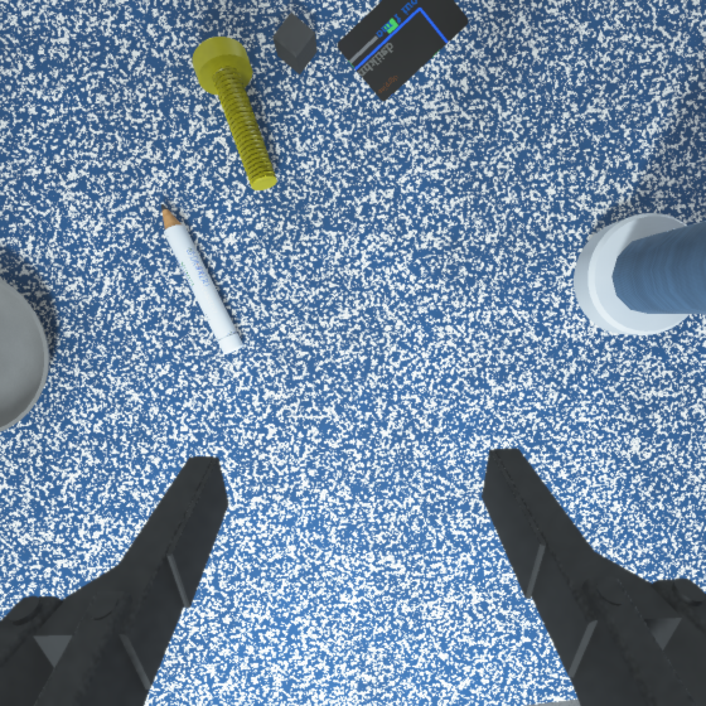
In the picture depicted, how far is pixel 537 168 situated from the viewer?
0.280m

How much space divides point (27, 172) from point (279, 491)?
1.030 feet

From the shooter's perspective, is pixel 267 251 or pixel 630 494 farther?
pixel 630 494

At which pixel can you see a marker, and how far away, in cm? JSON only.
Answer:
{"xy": [201, 283], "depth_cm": 26.9}

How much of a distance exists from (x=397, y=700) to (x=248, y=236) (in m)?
0.414

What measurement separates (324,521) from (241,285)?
0.671ft

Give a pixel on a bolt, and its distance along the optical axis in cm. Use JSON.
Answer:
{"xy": [227, 76], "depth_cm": 24.5}

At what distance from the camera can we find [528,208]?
0.282 meters

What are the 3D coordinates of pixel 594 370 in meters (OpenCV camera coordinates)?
(0.196, 0.014, 0.294)

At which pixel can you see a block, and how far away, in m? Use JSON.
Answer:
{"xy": [295, 43], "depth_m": 0.250}

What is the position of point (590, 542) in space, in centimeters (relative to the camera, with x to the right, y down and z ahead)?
(20.1, 16.1, 30.7)

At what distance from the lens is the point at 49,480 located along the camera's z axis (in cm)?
29.7

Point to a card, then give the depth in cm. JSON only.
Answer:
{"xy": [400, 40], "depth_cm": 26.9}

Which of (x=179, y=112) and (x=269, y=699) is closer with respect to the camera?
(x=179, y=112)

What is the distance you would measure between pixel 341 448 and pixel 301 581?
0.397 feet

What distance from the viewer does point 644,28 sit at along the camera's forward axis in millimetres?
272

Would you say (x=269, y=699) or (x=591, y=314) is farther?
(x=269, y=699)

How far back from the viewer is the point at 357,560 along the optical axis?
1.004 ft

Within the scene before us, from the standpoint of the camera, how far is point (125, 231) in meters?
0.280

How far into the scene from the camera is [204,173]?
27.7 centimetres

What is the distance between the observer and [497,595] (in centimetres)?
31.0
